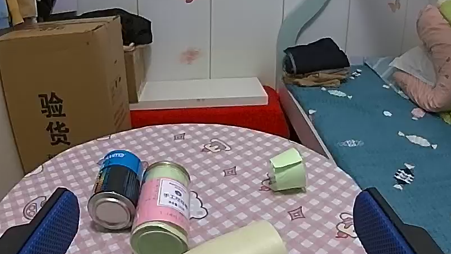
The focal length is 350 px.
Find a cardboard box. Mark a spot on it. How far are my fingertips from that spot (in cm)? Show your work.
Where the fingertips would meet: pixel (218, 188), depth ≈ 12.9 cm
Cardboard box: pixel (135, 54), depth ≈ 168.0 cm
Forward = object depth - fingertip depth = 168.0 - 12.9 = 155.1 cm
Right of the fingertips ≈ -39.8 cm
Down from the fingertips ≈ -22.8 cm
Straight-line distance = sqrt(forward^2 + right^2 + down^2) = sqrt(155.1^2 + (-39.8)^2 + (-22.8)^2) = 161.7 cm
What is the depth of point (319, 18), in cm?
188.0
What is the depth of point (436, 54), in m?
1.38
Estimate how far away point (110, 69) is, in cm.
127.1
